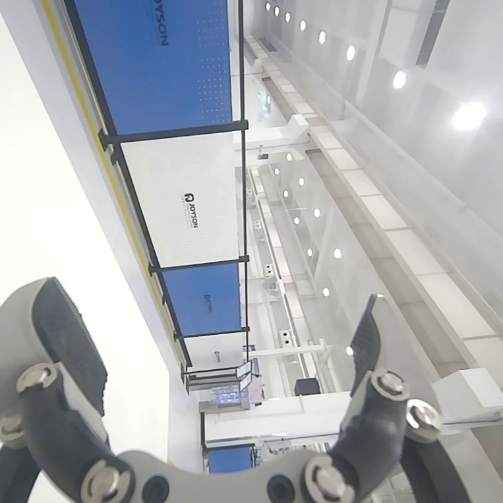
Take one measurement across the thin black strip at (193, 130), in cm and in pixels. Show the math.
Real span ≈ 98.5 cm
Edges: (107, 140), (248, 124)
Span in the image = √((248 - 107)² + (140 - 124)²) = 142 px
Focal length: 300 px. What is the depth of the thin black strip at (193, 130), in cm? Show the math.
Depth = focal length · real span / span in the image = 300 · 98.5 / 142 = 208.1 cm
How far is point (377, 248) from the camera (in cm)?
458.0
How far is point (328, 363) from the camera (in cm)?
553.9
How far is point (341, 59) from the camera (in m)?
4.996
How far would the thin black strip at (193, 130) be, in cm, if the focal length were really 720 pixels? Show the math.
Depth = focal length · real span / span in the image = 720 · 98.5 / 142 = 499.4 cm
